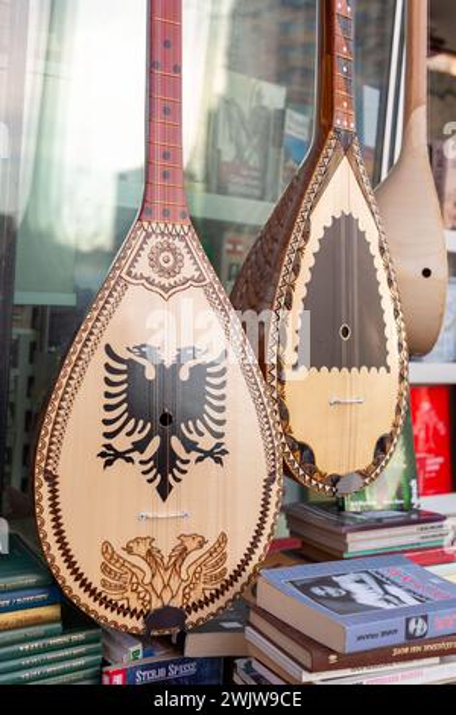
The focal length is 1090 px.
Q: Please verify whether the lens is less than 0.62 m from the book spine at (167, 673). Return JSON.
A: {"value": false}
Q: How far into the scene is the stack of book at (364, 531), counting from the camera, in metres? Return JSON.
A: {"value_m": 1.164}
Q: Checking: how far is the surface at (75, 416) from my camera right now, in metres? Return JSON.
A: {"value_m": 0.999}
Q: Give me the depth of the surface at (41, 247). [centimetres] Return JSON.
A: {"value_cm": 133.5}
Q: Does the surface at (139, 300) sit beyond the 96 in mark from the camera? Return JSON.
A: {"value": false}
